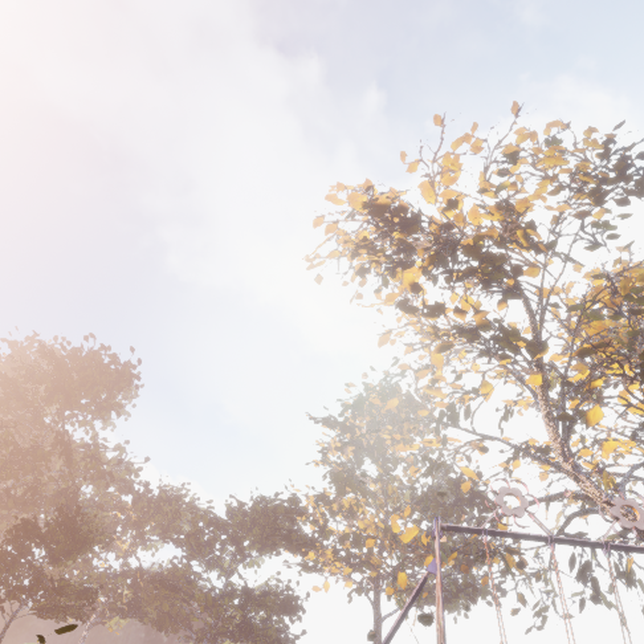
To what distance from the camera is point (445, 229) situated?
21243mm

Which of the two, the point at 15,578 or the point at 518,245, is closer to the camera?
the point at 518,245

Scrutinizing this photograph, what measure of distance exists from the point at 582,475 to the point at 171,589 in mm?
33275

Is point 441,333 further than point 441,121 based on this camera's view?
Yes

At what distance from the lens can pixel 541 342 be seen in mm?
23661

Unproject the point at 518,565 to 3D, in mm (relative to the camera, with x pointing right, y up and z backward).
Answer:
(11507, -14118, -24945)

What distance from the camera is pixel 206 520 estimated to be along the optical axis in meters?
42.1

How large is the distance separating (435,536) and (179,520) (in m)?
46.0

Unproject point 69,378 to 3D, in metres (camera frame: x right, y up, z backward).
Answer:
(-23.43, -5.19, -39.57)

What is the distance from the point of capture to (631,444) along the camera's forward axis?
2552 cm

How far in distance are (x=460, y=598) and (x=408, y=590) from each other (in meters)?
7.02

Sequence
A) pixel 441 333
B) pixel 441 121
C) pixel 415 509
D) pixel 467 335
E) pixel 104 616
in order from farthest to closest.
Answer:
pixel 104 616
pixel 415 509
pixel 441 333
pixel 467 335
pixel 441 121

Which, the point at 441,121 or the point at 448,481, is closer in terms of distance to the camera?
the point at 441,121

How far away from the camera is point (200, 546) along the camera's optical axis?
4114 cm

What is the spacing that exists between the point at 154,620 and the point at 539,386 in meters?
42.0

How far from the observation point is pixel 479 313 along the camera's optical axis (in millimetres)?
21848

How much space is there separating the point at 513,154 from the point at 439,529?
61.9 ft

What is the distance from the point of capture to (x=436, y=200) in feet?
70.6

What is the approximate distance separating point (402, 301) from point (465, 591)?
31.6 m

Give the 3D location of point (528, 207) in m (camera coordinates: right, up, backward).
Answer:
(9.38, 5.22, -19.14)

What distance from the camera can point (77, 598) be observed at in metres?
25.1

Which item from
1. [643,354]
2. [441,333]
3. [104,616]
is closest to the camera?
[643,354]

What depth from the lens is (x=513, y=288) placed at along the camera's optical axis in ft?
73.2
